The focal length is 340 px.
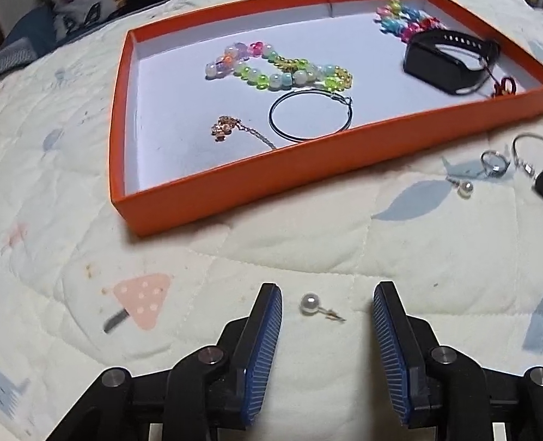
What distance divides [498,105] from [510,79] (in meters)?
0.054

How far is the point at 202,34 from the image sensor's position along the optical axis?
0.252 metres

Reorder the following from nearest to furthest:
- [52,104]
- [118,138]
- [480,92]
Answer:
[118,138] → [480,92] → [52,104]

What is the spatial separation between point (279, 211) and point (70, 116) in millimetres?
199

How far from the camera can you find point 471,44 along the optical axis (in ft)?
0.716

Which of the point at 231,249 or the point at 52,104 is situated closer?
the point at 231,249

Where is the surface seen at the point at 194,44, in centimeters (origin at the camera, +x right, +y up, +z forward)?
(-7.1, 14.7, 25.3)

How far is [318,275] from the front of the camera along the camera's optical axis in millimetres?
137

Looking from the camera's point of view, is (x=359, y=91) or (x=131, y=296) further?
(x=359, y=91)

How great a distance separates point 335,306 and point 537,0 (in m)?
0.534

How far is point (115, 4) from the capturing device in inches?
47.72

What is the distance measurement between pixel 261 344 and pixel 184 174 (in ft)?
0.359

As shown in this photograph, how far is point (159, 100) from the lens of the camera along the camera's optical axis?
21.3cm

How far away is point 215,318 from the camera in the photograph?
13.1 cm

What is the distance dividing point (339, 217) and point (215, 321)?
0.071 metres

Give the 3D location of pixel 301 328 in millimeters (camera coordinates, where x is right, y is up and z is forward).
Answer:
(11, -42, 125)

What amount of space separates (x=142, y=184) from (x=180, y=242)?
4.5 centimetres

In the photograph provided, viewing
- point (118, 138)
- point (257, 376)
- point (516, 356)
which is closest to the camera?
point (257, 376)

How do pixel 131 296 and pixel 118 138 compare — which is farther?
pixel 118 138

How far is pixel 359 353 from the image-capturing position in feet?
0.385

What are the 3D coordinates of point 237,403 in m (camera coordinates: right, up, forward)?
(-0.009, -0.041, 0.067)

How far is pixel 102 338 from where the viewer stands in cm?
13.0

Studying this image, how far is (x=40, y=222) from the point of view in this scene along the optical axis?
17.2cm
